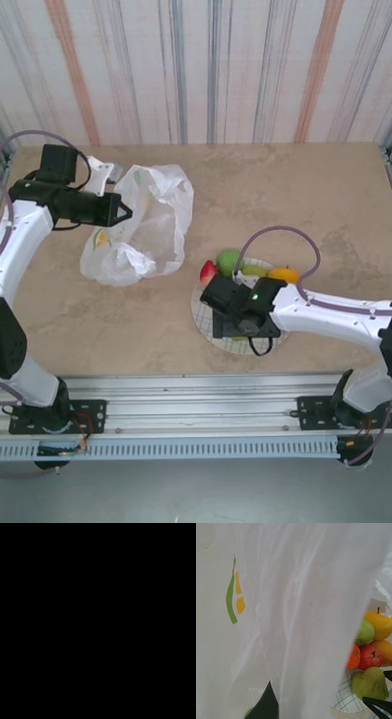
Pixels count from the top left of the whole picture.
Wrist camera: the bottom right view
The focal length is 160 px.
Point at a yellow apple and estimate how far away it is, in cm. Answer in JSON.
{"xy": [379, 623], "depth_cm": 36.3}
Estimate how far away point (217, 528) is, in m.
0.305
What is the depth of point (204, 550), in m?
0.288
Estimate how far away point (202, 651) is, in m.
0.257
